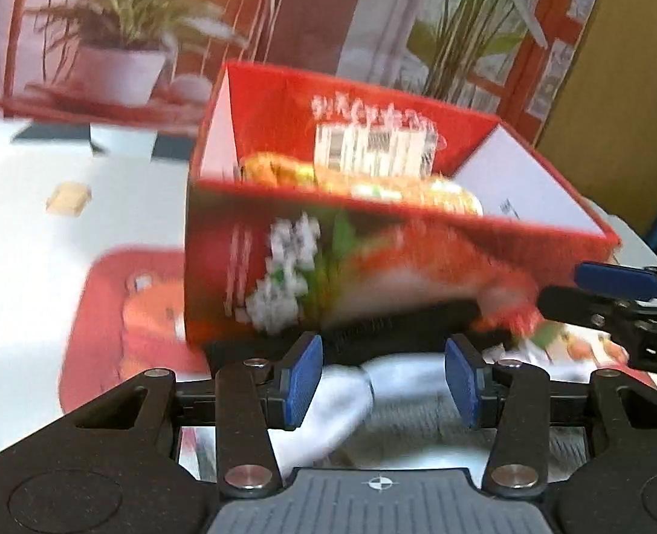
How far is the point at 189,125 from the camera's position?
25.84 inches

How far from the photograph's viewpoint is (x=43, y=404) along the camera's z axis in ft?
0.752

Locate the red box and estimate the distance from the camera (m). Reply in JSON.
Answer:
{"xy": [365, 263], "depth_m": 0.267}

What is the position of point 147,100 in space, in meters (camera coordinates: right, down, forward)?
(-0.280, -0.245, 0.615)

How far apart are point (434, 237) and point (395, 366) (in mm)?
79

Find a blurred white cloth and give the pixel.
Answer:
(341, 403)

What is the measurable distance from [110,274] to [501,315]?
30.3cm

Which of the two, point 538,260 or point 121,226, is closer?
point 538,260

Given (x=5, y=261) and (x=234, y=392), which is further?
(x=5, y=261)

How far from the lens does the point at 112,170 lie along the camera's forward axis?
16.95 inches

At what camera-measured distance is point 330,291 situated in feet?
0.915

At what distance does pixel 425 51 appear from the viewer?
62.8 cm

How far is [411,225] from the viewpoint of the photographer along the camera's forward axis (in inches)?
9.96

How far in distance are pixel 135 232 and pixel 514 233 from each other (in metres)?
0.304

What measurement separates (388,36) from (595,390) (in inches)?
25.29

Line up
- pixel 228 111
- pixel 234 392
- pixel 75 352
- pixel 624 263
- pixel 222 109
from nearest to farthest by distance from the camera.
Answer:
pixel 234 392
pixel 75 352
pixel 222 109
pixel 228 111
pixel 624 263

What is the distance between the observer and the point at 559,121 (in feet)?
2.351

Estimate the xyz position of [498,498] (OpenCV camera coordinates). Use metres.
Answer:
(0.024, 0.034, 0.056)

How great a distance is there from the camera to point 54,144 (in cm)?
44.7
